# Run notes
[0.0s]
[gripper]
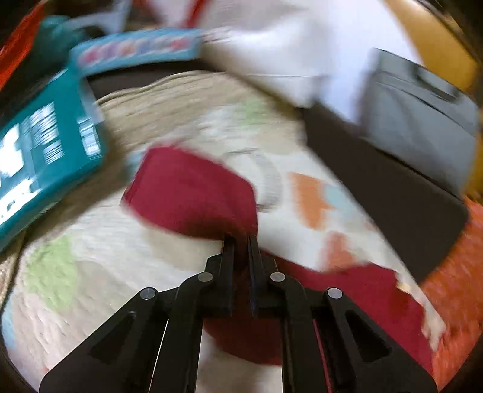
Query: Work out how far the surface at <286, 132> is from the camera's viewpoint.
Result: 37.6cm
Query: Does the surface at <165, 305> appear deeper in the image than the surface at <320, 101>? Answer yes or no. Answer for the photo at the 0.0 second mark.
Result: No
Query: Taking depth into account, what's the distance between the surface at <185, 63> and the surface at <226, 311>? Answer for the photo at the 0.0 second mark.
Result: 34.3cm
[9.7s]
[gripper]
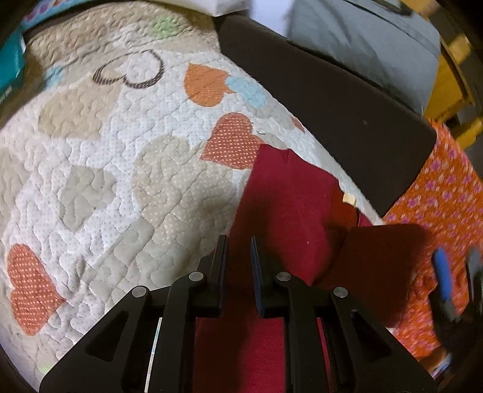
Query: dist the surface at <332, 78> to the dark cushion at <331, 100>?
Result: 4.9cm
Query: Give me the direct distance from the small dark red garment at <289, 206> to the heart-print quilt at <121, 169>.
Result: 19.1cm
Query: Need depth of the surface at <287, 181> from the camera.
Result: 22.6cm
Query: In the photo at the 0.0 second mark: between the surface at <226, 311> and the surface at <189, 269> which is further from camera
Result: The surface at <189, 269>
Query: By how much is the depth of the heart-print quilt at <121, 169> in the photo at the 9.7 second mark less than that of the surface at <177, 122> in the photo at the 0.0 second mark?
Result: 8.4cm
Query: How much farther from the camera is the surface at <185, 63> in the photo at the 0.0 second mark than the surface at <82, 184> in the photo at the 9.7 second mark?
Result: 11.4cm
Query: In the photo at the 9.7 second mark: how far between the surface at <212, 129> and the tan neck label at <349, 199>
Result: 24.9cm
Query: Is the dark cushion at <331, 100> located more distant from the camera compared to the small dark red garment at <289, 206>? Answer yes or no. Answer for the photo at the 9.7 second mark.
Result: Yes
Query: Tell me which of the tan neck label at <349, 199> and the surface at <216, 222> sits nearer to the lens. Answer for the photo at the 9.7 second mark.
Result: The surface at <216, 222>
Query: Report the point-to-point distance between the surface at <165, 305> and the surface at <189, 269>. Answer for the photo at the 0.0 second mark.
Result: 10.9cm
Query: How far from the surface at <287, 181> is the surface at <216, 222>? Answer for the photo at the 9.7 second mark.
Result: 10.0cm
